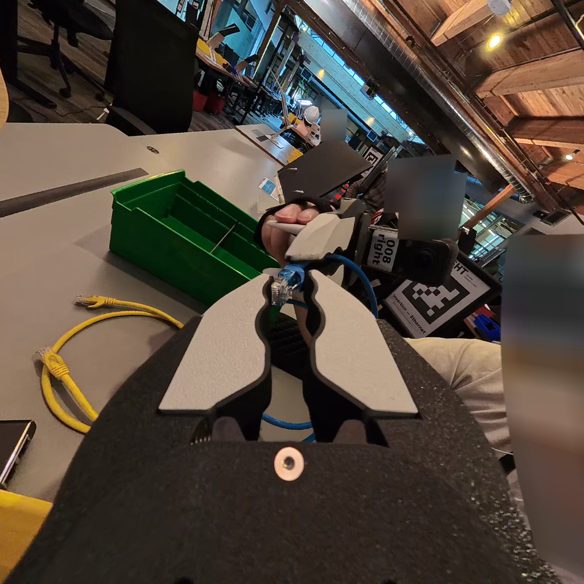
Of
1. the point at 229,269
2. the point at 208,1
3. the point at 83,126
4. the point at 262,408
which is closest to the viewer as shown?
the point at 262,408

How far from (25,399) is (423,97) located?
6.896 meters

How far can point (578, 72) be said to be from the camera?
9.429 feet

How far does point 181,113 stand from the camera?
4.349 feet

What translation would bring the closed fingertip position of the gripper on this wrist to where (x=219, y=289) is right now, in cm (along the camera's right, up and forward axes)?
(-11.6, -0.4, 25.4)

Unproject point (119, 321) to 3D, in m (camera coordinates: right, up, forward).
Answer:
(-0.225, -0.038, 0.319)

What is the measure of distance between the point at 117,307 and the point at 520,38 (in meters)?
5.866

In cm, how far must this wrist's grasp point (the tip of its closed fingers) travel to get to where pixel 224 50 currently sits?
665.6

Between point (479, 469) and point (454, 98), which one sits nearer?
point (479, 469)

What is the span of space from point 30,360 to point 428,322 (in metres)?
0.903

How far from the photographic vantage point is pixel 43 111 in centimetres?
168.1

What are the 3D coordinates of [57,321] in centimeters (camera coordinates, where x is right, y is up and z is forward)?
(-26.6, -3.3, 27.8)

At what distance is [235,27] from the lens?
333.0 cm

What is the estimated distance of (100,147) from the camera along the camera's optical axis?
55.6cm

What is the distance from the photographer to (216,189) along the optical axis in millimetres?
852

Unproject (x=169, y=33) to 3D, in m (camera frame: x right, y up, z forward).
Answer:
(-0.547, 1.153, 1.092)

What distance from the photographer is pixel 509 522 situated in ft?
0.149

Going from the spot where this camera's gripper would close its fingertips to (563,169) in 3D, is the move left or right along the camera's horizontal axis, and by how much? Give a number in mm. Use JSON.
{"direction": "right", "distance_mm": 5403}

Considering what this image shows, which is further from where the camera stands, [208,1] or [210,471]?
[208,1]

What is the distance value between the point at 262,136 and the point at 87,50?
2.788 metres

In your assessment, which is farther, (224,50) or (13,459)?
(224,50)

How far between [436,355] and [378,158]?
8.760ft

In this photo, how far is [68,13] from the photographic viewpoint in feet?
5.648

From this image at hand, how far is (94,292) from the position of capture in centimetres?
32.6

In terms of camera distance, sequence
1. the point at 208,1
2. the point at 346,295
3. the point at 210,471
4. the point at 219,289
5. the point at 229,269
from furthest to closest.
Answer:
the point at 208,1 → the point at 219,289 → the point at 229,269 → the point at 346,295 → the point at 210,471

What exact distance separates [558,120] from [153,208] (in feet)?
21.838

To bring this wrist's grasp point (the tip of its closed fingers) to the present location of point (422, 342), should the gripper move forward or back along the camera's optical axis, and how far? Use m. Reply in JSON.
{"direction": "forward", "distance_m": 0.315}
